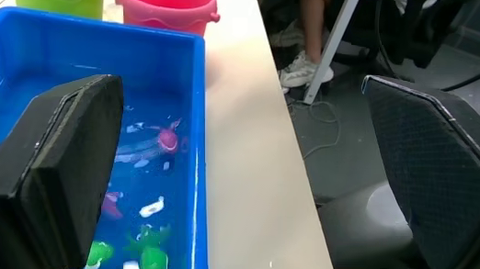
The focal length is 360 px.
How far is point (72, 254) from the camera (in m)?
0.069
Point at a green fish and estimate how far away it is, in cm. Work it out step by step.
Pixel: (154, 259)
Opposite edges: (140, 262), (167, 266)
Span in pixels = √((167 − 140)² + (266 − 262)²) = 27 px
Real span ≈ 1.7 cm
Distance = focal length × real span / span in pixels = 360 × 1.7 / 27 = 22.7 cm
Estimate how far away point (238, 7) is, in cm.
65.6
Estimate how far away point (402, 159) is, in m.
0.082
